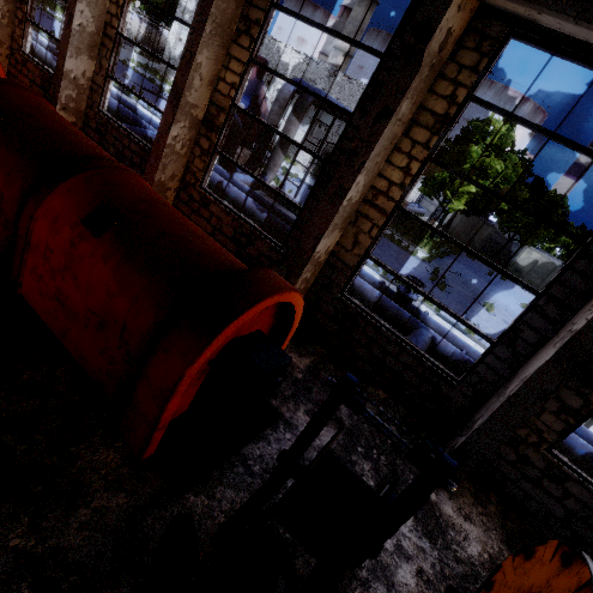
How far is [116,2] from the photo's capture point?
992cm

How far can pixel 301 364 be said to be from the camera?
25.5 feet

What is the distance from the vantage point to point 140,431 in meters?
4.22

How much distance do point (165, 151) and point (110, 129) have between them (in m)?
3.24

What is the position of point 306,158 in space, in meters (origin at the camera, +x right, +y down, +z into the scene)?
(0.73, -11.98, 33.62)

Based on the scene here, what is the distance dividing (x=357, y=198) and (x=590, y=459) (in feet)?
26.7

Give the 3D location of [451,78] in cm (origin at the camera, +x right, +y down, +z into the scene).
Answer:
(254, -361, 653)

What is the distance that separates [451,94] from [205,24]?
5044 mm

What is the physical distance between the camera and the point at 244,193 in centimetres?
1389

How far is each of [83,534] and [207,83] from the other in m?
8.73

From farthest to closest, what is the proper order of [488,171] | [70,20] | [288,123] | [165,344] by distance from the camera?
1. [488,171]
2. [288,123]
3. [70,20]
4. [165,344]

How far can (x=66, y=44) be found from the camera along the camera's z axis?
32.6ft

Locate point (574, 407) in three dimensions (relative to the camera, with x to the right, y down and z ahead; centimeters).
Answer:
(447, 180, 638)

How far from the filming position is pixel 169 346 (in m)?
3.90

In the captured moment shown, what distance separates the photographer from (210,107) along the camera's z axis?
897 centimetres

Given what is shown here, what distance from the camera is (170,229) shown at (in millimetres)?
4882

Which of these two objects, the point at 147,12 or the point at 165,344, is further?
the point at 147,12

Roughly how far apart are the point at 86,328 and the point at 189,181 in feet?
19.2

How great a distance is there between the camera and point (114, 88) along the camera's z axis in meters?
24.2

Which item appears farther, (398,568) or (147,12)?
(147,12)

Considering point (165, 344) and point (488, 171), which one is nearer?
point (165, 344)

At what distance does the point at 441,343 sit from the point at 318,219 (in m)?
5.43

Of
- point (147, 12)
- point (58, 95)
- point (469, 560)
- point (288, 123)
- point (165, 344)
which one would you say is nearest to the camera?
point (165, 344)
